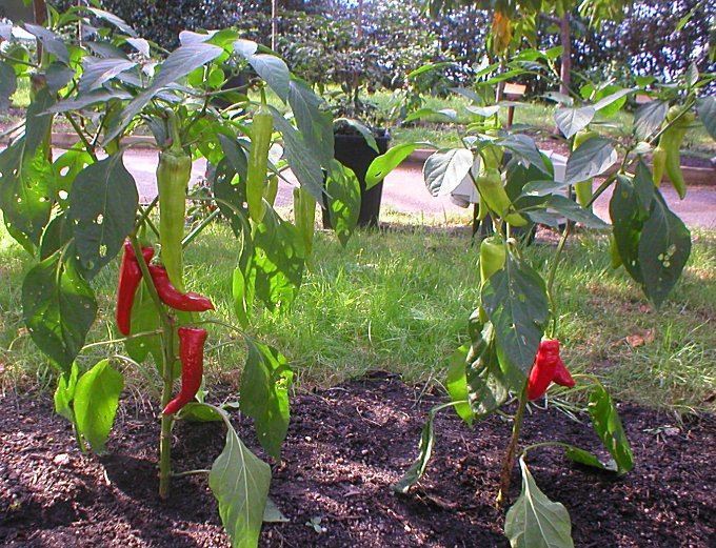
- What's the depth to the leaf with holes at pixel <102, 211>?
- about 103.3 cm
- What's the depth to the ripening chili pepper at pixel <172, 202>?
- about 105.4 cm
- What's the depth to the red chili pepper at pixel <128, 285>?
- about 118.4 cm
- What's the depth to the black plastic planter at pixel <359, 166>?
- about 307.5 cm
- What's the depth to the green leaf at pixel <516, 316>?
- about 111.4 cm
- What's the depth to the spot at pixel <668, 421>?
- about 168.3 cm
